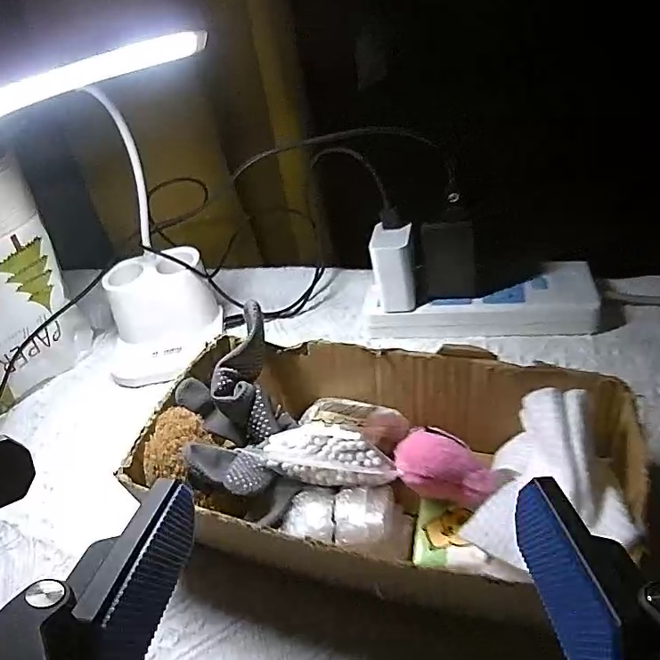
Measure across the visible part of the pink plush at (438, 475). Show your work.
Real size ≈ 3.3 cm
Endpoints: (422, 495), (464, 445)
Size in the image = √((464 − 422)² + (495 − 445)²) = 65 px
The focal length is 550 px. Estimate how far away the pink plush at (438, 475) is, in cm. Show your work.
Distance = focal length × real size ÷ size in the image = 550 × 3.3 ÷ 65 = 27.9 cm
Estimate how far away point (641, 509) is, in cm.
20.9
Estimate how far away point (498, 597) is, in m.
0.21
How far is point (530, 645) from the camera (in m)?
0.23
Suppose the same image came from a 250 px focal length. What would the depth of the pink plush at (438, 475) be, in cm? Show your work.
Distance = focal length × real size ÷ size in the image = 250 × 3.3 ÷ 65 = 12.7 cm
